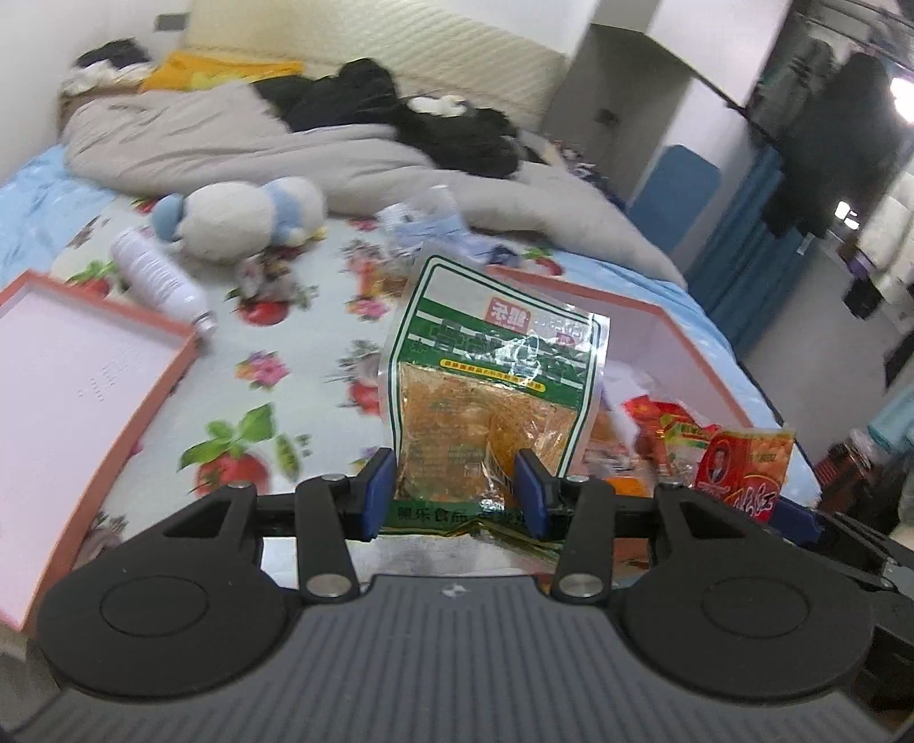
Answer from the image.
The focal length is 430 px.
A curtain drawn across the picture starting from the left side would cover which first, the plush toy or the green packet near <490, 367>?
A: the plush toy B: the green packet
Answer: A
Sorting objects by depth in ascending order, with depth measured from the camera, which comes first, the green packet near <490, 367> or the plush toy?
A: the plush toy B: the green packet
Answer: B
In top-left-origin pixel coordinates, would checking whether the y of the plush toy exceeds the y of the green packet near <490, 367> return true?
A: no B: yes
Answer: A
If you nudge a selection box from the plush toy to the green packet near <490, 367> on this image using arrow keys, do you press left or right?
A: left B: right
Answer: B
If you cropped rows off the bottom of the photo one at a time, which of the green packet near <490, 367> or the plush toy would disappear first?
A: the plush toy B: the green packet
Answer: B
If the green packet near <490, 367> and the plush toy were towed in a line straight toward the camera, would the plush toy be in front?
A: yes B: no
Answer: B
